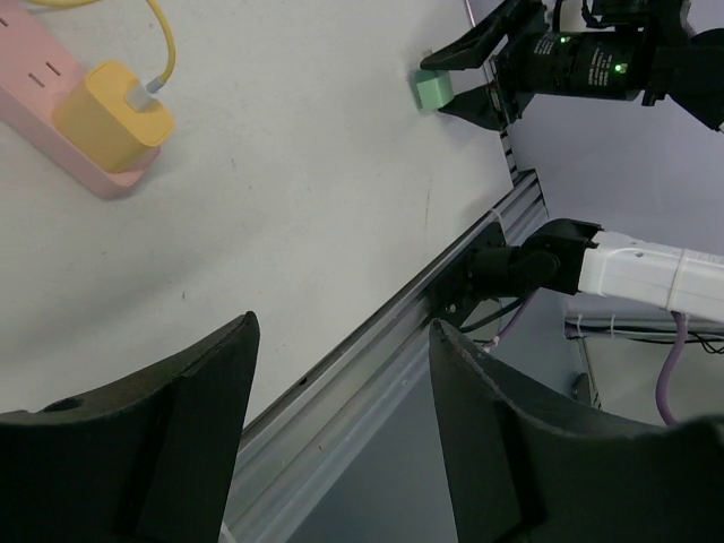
<question>In a sideways sweep starting at the far left edge of the camera view, does the gripper line up with the yellow adapter after or before its current spot? Return JSON.</question>
<answer>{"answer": "before"}</answer>
<question>If this photo were rotated 360 degrees, which side would the pink power strip be on, left or right? Return JSON.</question>
<answer>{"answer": "left"}</answer>
<question>If you cut the picture in two and binned the half without the pink power strip, which half, left or right, did you bin? Return JSON.</question>
<answer>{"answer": "right"}</answer>
<question>Could a small rightward step, from the camera's view, help line the gripper up with the yellow adapter? Return JSON.</question>
<answer>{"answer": "no"}</answer>
